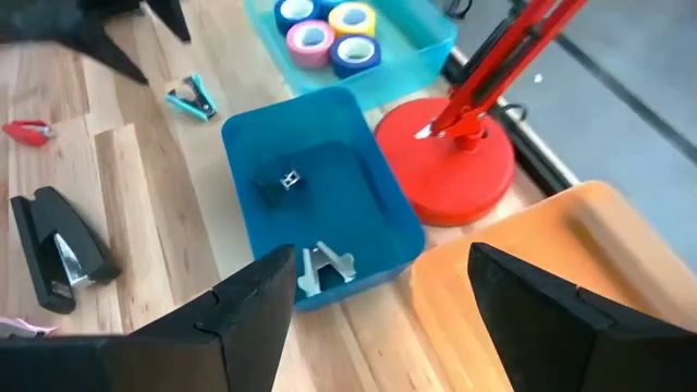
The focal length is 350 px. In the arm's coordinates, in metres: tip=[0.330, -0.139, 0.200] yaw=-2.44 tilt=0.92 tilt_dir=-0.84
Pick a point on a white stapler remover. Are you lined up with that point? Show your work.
White stapler remover: at (344, 265)
Spot straight below the gripper: (378, 355)
Gap right in the image ≈ -0.027 m
Gap up in the image ≈ 0.066 m
Image right, in the arm's axes = (cos(yaw), sin(yaw)) = (cos(-2.44), sin(-2.44)) = (-0.764, -0.645)
Image up, in the arm's axes = (-sin(yaw), cos(yaw)) = (0.645, -0.764)
Move = gap right × image right + gap up × image up = -0.027 × (-0.764, -0.645) + 0.066 × (0.645, -0.764) = (0.063, -0.033) m
Goal = tip + move = (0.330, -0.139) + (0.063, -0.033) = (0.393, -0.172) m
Distance to move = √(0.063² + (-0.033)²) = 0.071 m
Lined up (within 0.02 m)? 0.071 ≥ 0.02, so no
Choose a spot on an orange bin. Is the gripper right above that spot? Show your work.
Orange bin: at (566, 250)
Spot straight below the gripper: (378, 355)
Gap right in the image ≈ 0.175 m
Gap up in the image ≈ 0.085 m
Image right, in the arm's axes = (cos(yaw), sin(yaw)) = (cos(-2.44), sin(-2.44)) = (-0.764, -0.645)
Image up, in the arm's axes = (-sin(yaw), cos(yaw)) = (0.645, -0.764)
Move = gap right × image right + gap up × image up = 0.175 × (-0.764, -0.645) + 0.085 × (0.645, -0.764) = (-0.079, -0.178) m
Goal = tip + move = (0.330, -0.139) + (-0.079, -0.178) = (0.251, -0.317) m
Distance to move = √((-0.079)² + (-0.178)²) = 0.195 m
Lined up (within 0.02 m)? 0.195 ≥ 0.02, so no
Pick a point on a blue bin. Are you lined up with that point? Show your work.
Blue bin: at (326, 186)
Spot straight below the gripper: (378, 355)
Gap right in the image ≈ -0.049 m
Gap up in the image ≈ 0.159 m
Image right, in the arm's axes = (cos(yaw), sin(yaw)) = (cos(-2.44), sin(-2.44)) = (-0.764, -0.645)
Image up, in the arm's axes = (-sin(yaw), cos(yaw)) = (0.645, -0.764)
Move = gap right × image right + gap up × image up = -0.049 × (-0.764, -0.645) + 0.159 × (0.645, -0.764) = (0.140, -0.090) m
Goal = tip + move = (0.330, -0.139) + (0.140, -0.090) = (0.470, -0.229) m
Distance to move = √(0.140² + (-0.090)²) = 0.166 m
Lined up (within 0.02 m)? 0.166 ≥ 0.02, so no
